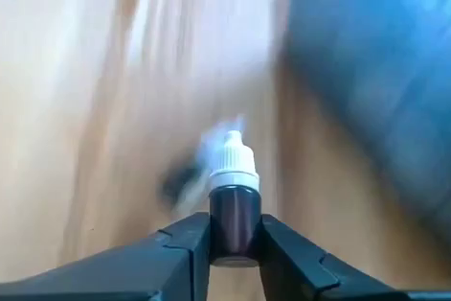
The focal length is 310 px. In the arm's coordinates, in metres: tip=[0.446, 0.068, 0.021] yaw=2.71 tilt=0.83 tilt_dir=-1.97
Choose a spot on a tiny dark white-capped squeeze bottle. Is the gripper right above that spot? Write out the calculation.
Tiny dark white-capped squeeze bottle: pixel (234, 203)
Going straight down, the gripper lands at: (236, 224)
Offset right in the image ≈ -0.001 m
Offset up in the image ≈ 0.002 m
Image right, in the arm's axes = (cos(yaw), sin(yaw)) = (cos(2.71), sin(2.71)) = (-0.908, 0.418)
Image up, in the arm's axes = (-sin(yaw), cos(yaw)) = (-0.418, -0.908)
Move = offset right · image right + offset up · image up = -0.001 · (-0.908, 0.418) + 0.002 · (-0.418, -0.908) = (0.000, -0.002) m
Target = tip + move = (0.446, 0.068) + (0.000, -0.002) = (0.446, 0.066) m
Distance to move = √(0.000² + (-0.002)²) = 0.002 m
Lined up (within 0.02 m)? 0.002 < 0.02, so yes
